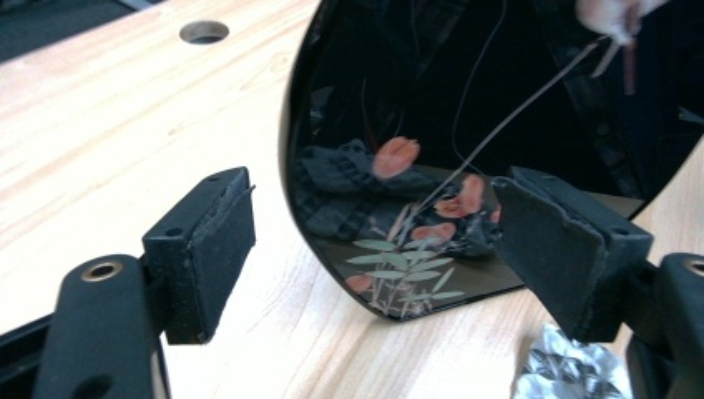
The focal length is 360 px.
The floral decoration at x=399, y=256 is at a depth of 6 inches.
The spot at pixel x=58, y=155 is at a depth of 10 inches.
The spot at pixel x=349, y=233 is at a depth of 6 inches.
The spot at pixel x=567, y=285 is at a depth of 3 inches.
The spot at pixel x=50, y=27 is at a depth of 58 inches.
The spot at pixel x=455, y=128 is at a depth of 5 inches.
